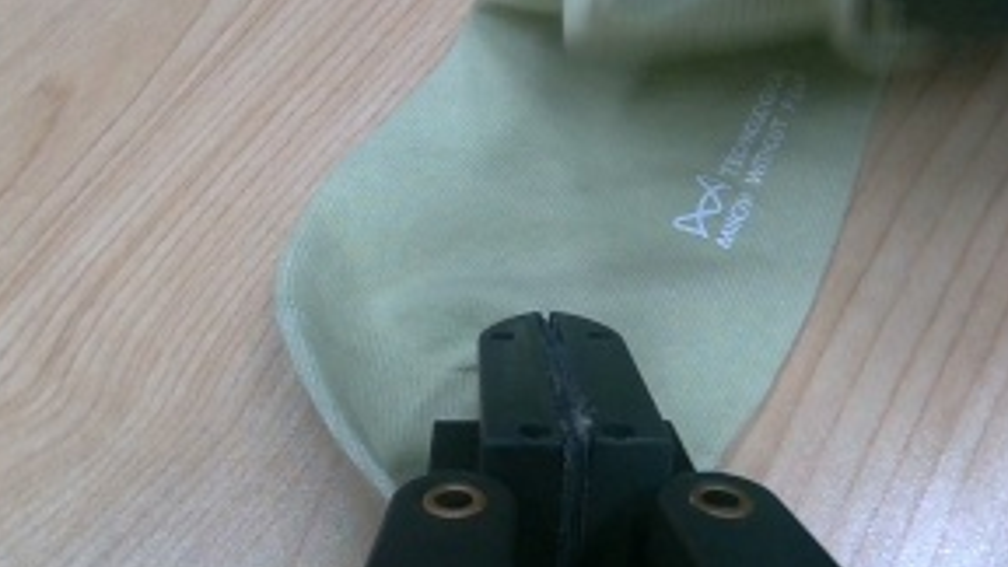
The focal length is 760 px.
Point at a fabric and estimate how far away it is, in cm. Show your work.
Location: (603, 176)
Edge pixels: (294, 240), (848, 186)
Span in pixels = √((848 - 294)² + (240 - 186)²) = 557 px
True span ≈ 9.5 cm
Distance = focal length · true span / span in pixels = 760 · 9.5 / 557 = 13.0 cm
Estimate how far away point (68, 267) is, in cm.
13.0
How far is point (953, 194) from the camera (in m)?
0.13
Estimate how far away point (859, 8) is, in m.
0.12
